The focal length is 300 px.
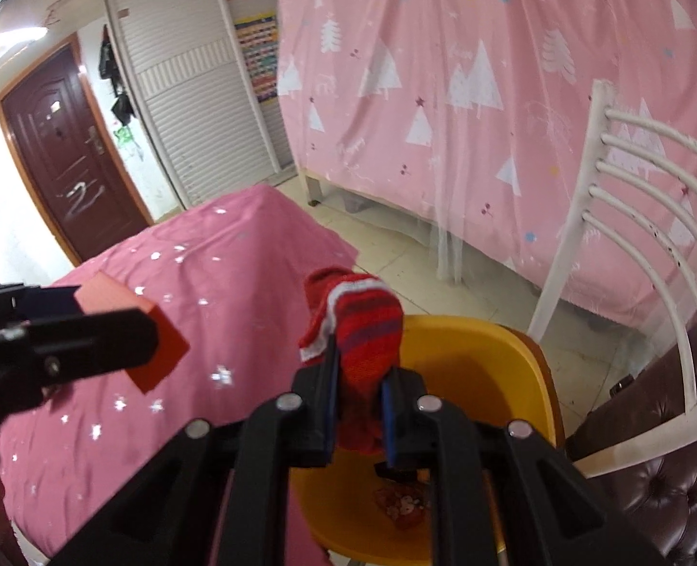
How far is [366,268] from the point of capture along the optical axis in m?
1.303

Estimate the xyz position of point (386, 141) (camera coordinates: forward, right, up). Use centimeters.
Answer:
(104.3, 14.4, 54.4)

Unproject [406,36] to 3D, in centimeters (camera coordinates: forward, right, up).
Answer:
(71.7, 18.7, 82.1)

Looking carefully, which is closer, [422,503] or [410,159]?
[422,503]

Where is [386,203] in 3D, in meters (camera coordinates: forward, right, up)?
(1.198, 0.156, 0.333)

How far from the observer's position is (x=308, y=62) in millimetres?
1082

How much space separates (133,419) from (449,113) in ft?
3.312

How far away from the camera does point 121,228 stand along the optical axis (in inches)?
80.10

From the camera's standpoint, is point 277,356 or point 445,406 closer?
point 445,406

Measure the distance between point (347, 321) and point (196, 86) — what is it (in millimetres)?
2080

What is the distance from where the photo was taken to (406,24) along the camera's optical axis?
68.5 cm

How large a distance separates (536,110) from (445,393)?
2.443 ft

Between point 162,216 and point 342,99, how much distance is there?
202.2 cm

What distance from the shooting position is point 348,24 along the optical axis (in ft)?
2.715

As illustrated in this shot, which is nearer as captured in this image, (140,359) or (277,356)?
(140,359)

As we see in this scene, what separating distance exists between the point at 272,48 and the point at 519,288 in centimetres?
219.6

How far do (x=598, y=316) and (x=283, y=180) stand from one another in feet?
7.151

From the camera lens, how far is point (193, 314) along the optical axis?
18.6 cm

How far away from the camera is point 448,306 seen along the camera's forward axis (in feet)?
3.494

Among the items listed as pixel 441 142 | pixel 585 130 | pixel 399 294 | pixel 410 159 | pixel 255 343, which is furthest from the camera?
pixel 399 294

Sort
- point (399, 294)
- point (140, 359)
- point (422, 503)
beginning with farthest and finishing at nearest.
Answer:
point (399, 294) > point (422, 503) > point (140, 359)

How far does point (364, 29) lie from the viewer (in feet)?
2.626

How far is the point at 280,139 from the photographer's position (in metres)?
2.020
